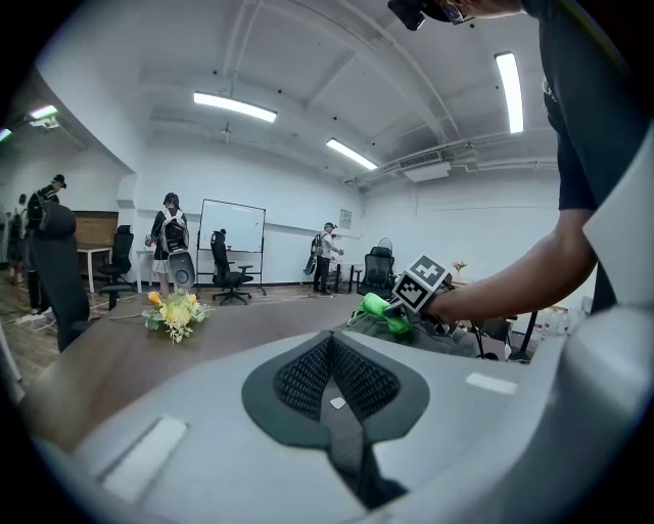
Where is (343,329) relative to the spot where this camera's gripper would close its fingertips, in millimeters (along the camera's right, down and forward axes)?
(33, 135, 274)

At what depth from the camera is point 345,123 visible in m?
2.259

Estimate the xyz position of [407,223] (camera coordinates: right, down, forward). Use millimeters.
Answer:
(1911, -825, 3459)

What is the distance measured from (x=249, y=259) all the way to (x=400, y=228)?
3529 millimetres

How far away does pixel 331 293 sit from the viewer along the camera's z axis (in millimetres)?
3367

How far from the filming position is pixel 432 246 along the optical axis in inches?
116.26

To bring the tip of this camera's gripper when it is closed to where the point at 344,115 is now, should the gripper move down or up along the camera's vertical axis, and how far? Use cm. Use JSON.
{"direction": "up", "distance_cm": 248.5}

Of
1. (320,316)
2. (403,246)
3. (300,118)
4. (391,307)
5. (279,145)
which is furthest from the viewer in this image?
(403,246)

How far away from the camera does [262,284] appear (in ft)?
10.493

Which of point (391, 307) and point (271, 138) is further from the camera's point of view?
point (271, 138)

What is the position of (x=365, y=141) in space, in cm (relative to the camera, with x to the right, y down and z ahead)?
(76.6, -240.0, 271.2)

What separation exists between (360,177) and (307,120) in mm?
1994

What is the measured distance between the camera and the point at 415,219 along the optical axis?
3.291 m

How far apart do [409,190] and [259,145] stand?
11.800ft

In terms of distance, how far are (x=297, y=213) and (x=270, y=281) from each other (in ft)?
5.554

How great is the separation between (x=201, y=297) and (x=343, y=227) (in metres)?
3.663

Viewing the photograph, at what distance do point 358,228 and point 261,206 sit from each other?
2.807m

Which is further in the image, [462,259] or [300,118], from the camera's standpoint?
[462,259]

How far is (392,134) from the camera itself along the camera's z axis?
2364mm

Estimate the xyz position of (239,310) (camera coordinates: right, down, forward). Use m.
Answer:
(-0.336, 0.201, 0.522)

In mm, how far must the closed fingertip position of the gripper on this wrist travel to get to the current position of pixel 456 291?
236

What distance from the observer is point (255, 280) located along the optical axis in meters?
3.073

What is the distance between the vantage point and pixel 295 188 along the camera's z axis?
3376 millimetres

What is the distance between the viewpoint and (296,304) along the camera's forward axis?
2.230 feet

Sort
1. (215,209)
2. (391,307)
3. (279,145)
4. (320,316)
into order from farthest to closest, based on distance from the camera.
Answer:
(279,145)
(215,209)
(320,316)
(391,307)

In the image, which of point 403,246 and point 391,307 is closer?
point 391,307

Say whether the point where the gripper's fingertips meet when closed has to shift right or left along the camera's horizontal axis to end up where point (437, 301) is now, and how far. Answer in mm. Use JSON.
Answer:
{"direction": "right", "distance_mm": 184}
